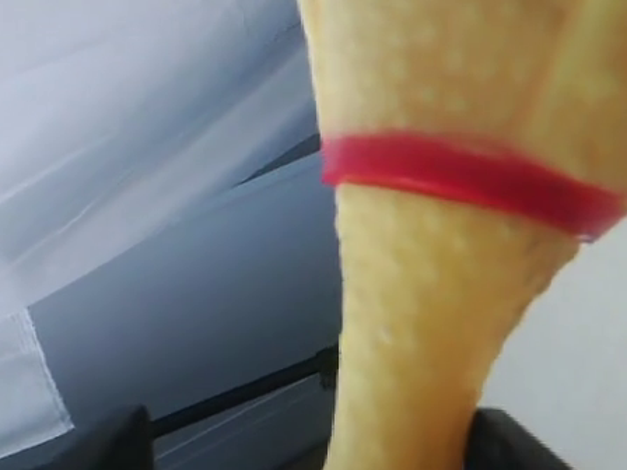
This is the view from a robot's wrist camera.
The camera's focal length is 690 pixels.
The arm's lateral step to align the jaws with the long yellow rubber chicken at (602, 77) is 1.5 inches right.
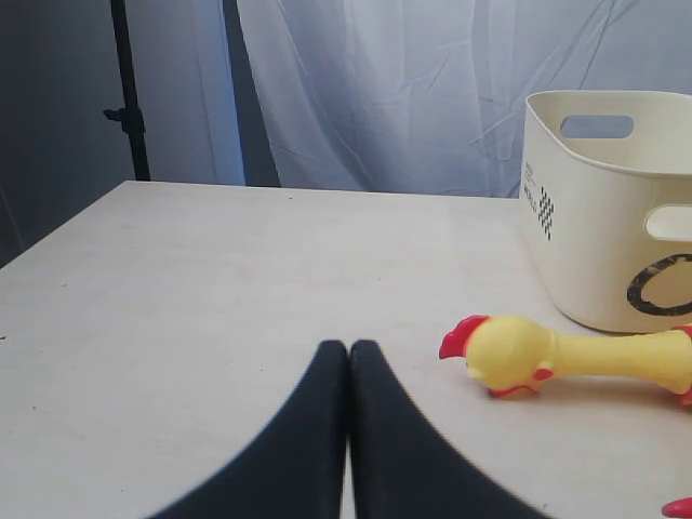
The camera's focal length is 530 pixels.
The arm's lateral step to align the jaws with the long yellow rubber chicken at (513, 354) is 4.3 inches right.
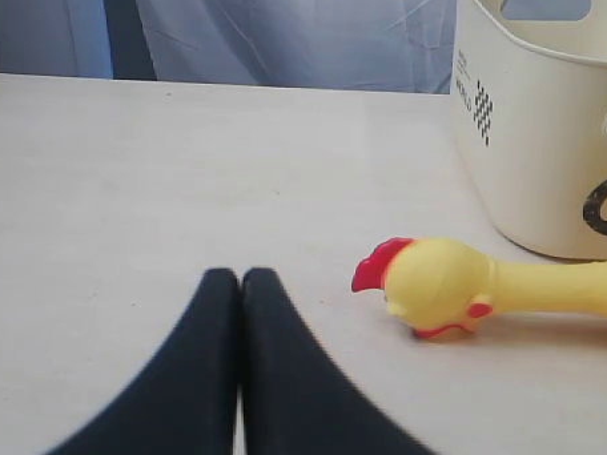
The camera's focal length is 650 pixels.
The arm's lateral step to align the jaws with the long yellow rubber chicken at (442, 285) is 4.3 inches right.
